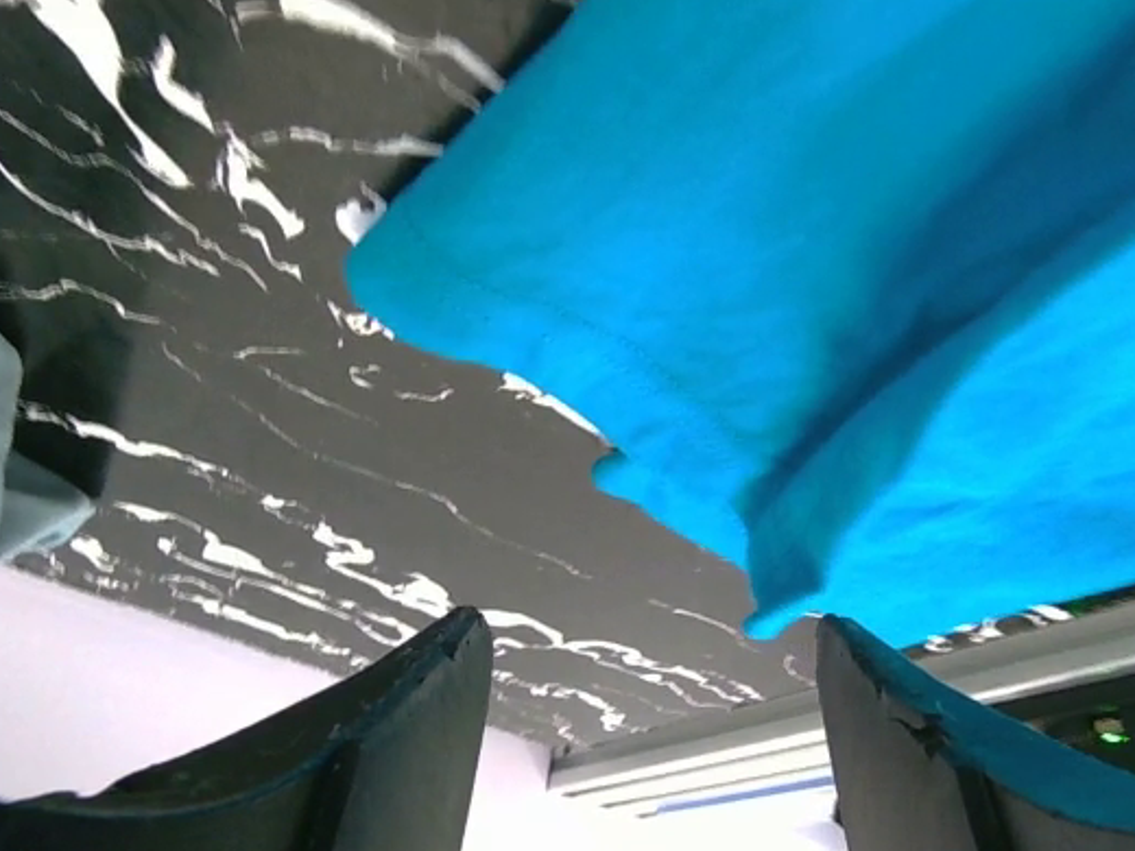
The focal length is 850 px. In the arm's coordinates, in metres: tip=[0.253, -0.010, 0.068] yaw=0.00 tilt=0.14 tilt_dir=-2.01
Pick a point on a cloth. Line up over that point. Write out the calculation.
Cloth: at (944, 300)
Going straight down, the gripper lands at: (676, 398)
Offset right in the picture ≈ 0.047 m
Offset up in the picture ≈ 0.031 m
Picture right, in the arm's axes = (cos(yaw), sin(yaw)) = (cos(0.00), sin(0.00)) = (1.000, 0.000)
Picture up, in the arm's axes = (-sin(yaw), cos(yaw)) = (0.000, 1.000)
Move = offset right × picture right + offset up × picture up = 0.047 × (1.000, 0.000) + 0.031 × (0.000, 1.000) = (0.047, 0.031) m
Target = tip + move = (0.253, -0.010) + (0.047, 0.031) = (0.300, 0.021) m
Distance to move = √(0.047² + 0.031²) = 0.056 m
Lined up to begin with (within 0.02 m)? 0.056 ≥ 0.02, so no
